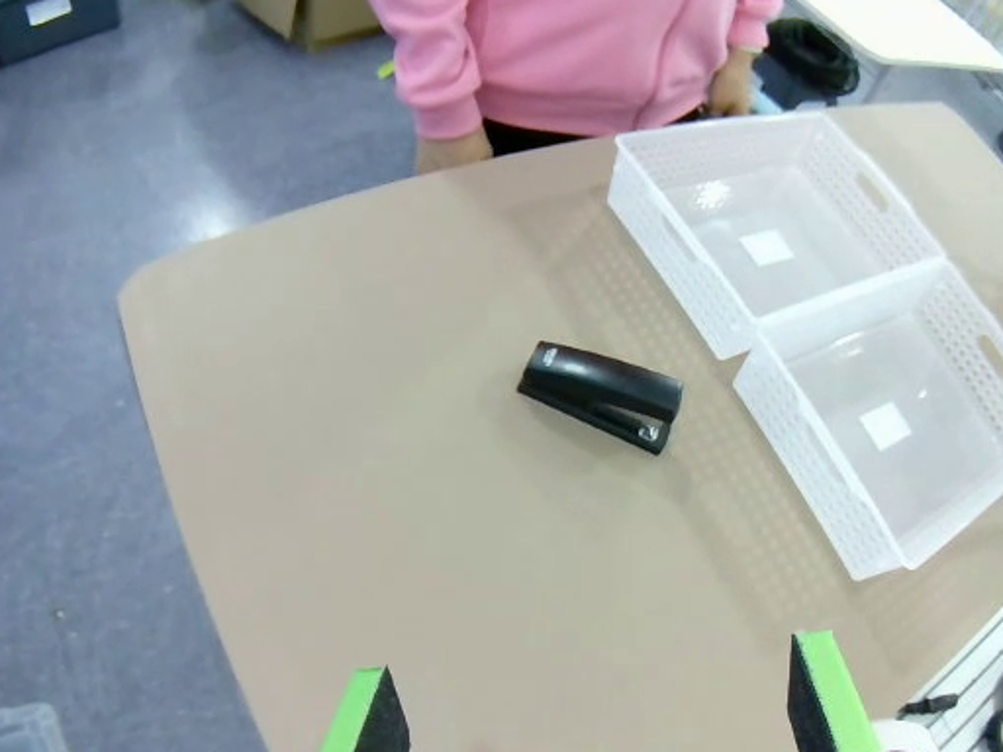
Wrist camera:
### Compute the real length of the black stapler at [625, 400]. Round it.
4 inches

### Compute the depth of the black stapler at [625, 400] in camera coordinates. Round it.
20 inches

